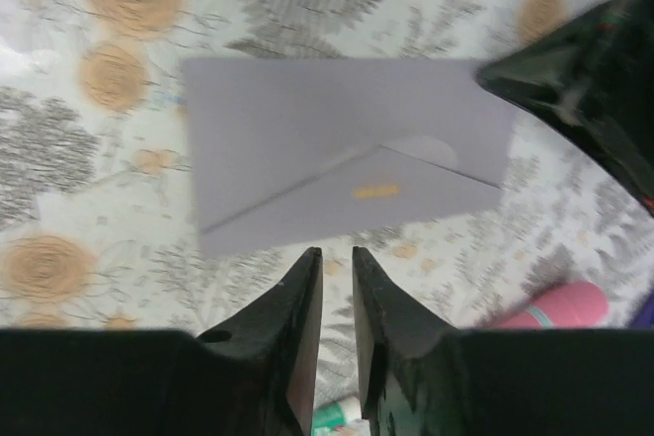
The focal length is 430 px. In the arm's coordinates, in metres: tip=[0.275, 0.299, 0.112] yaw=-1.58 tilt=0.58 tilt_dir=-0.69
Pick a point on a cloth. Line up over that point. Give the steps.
Cloth: pixel (56, 240)
Spot straight below the gripper: (264, 160)
Error right in the image: about -0.111 m
Error up in the image: about -0.028 m
Image right, in the arm's axes = (cos(yaw), sin(yaw)) = (cos(-1.58), sin(-1.58)) = (-0.009, -1.000)
Image up, in the arm's axes = (-sin(yaw), cos(yaw)) = (1.000, -0.009)
Move = error right * image right + error up * image up = -0.111 * (-0.009, -1.000) + (-0.028) * (1.000, -0.009) = (-0.027, 0.111) m
Target = tip + move = (0.275, 0.299) + (-0.027, 0.111) = (0.248, 0.410) m
Length of the move = sqrt((-0.027)^2 + 0.111^2) = 0.114 m
Lined up before moving (within 0.02 m)? 0.114 >= 0.02, so no
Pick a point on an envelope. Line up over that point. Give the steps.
Envelope: pixel (345, 144)
Spot straight below the gripper: (264, 160)
Error right in the image: about 0.049 m
Error up in the image: about 0.003 m
Image right, in the arm's axes = (cos(yaw), sin(yaw)) = (cos(-1.58), sin(-1.58)) = (-0.009, -1.000)
Image up, in the arm's axes = (-sin(yaw), cos(yaw)) = (1.000, -0.009)
Move = error right * image right + error up * image up = 0.049 * (-0.009, -1.000) + 0.003 * (1.000, -0.009) = (0.003, -0.049) m
Target = tip + move = (0.275, 0.299) + (0.003, -0.049) = (0.278, 0.250) m
Length of the move = sqrt(0.003^2 + (-0.049)^2) = 0.049 m
Lined up before moving (within 0.02 m)? 0.049 >= 0.02, so no
